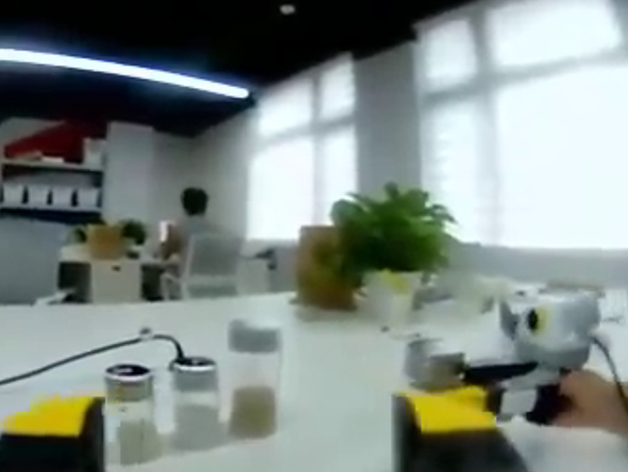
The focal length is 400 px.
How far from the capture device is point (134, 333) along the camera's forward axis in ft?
2.46

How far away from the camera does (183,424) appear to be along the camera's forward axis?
1.110 feet

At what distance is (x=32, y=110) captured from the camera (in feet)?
13.20

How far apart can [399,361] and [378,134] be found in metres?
2.76

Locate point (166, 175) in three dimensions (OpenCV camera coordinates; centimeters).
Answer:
(-209.9, -86.7, 528.9)

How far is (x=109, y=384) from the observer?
0.29 m

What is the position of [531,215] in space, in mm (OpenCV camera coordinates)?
(1401, -120, 2234)

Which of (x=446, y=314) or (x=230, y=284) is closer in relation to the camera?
(x=446, y=314)

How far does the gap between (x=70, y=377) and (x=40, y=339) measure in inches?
8.87

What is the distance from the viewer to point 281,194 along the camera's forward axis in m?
4.18

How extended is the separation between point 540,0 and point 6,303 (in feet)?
11.96

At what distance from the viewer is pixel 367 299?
1084 mm

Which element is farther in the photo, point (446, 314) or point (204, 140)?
point (204, 140)

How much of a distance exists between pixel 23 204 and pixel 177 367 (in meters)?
4.92

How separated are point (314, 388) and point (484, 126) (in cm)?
247.6

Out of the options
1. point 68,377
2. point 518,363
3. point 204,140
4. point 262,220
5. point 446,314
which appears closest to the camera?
point 518,363

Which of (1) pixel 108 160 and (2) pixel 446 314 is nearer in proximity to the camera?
(2) pixel 446 314

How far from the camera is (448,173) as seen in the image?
2713mm

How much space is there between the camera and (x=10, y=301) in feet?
4.55

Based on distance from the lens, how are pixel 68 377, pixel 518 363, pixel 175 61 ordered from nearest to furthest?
1. pixel 518 363
2. pixel 68 377
3. pixel 175 61

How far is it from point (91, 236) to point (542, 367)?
9.837 feet

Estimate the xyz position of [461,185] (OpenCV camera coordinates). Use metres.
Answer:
(1.057, -0.348, 2.635)

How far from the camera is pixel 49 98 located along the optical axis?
13.707 feet
